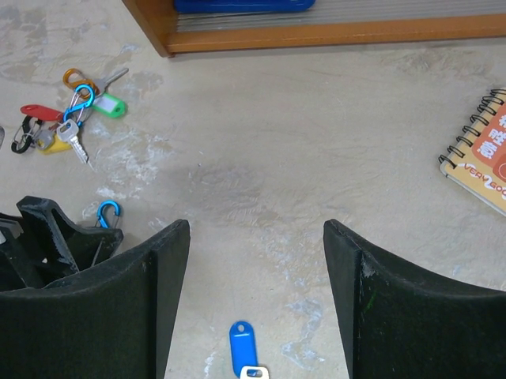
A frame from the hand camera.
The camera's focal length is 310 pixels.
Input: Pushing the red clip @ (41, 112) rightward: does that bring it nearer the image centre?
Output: Yes
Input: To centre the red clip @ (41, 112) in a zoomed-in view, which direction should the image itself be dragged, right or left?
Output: Right
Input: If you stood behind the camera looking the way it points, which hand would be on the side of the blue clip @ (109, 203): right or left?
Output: Left
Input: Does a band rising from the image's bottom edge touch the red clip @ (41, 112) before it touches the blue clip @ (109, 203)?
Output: No
